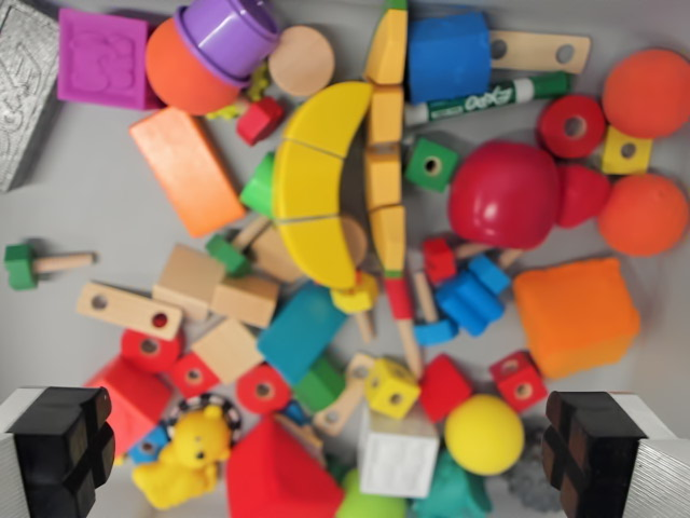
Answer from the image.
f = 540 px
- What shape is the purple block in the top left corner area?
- Square
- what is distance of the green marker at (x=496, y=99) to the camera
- 38.6 centimetres
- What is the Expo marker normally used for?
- It is normally used for writing on whiteboards.
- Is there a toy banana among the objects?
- Yes
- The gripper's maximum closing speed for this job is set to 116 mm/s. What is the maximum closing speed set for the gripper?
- The gripper's maximum closing speed is set to 116 mm/s.
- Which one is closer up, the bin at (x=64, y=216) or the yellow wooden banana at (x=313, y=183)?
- The yellow wooden banana
